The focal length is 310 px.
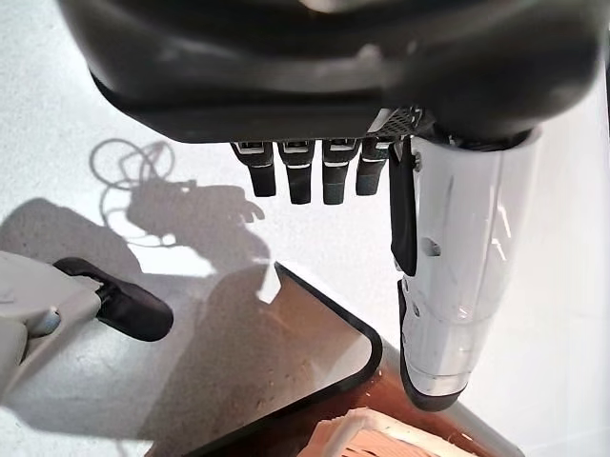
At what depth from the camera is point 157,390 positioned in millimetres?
473

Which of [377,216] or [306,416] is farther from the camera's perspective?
[377,216]

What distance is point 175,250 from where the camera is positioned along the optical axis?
502mm

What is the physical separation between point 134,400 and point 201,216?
0.968 ft

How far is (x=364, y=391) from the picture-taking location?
0.24m

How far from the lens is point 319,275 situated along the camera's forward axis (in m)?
0.62

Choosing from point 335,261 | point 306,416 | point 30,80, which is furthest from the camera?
point 335,261

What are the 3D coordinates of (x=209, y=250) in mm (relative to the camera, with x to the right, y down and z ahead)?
(-178, 51, 524)

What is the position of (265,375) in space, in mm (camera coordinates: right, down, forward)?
(-87, 276, 549)

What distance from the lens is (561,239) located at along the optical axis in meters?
0.96

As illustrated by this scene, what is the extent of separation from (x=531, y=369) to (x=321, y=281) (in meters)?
0.76

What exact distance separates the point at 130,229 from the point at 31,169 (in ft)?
0.50

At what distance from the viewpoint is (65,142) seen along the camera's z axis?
458 mm

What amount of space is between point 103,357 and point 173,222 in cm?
22.0

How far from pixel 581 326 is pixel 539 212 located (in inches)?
17.29

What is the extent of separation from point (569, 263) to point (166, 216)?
117.3cm

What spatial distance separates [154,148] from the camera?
0.51 meters

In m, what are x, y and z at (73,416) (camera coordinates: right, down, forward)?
(-0.339, 0.277, 0.431)

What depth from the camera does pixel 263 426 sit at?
286 mm

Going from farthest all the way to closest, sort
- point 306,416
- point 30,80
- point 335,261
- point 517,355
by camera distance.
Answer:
point 517,355
point 335,261
point 30,80
point 306,416

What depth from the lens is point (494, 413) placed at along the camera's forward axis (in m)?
0.84

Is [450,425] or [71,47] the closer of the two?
[450,425]

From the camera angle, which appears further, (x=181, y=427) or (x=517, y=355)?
(x=517, y=355)
